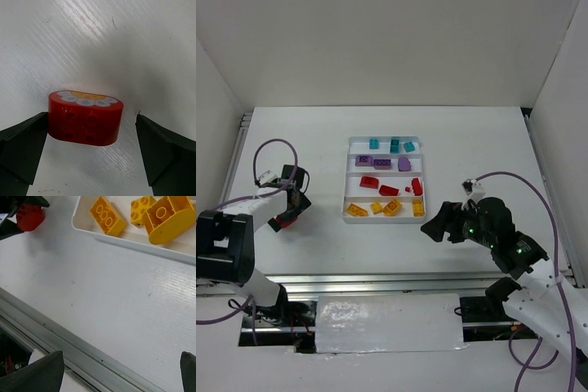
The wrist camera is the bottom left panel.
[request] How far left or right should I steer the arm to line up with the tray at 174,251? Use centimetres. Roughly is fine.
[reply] Right by 6cm.
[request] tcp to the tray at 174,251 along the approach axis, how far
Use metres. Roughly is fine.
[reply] Roughly 0.16m.
